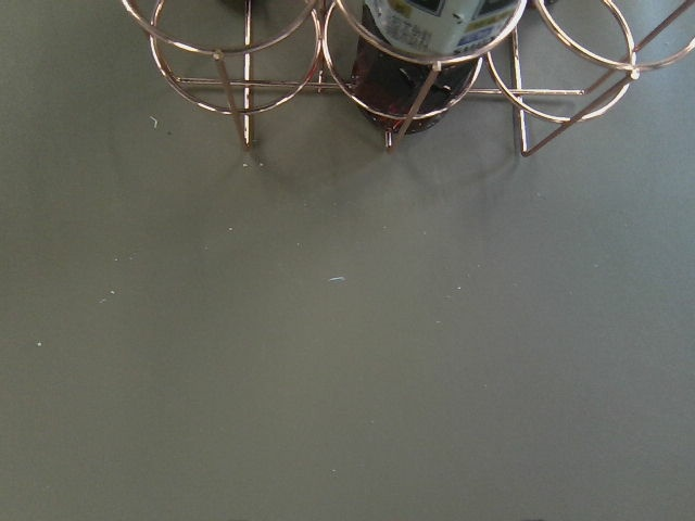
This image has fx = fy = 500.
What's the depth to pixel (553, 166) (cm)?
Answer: I'd estimate 34.0 cm.
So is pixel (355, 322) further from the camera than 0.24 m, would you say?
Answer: Yes.
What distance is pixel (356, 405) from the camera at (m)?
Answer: Pixel (356, 405) sits about 0.310 m away.
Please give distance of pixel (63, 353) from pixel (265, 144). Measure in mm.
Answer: Roughly 176 mm.
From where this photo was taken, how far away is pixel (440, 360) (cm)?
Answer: 31.8 cm from the camera.
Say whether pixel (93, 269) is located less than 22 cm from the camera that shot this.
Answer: No.
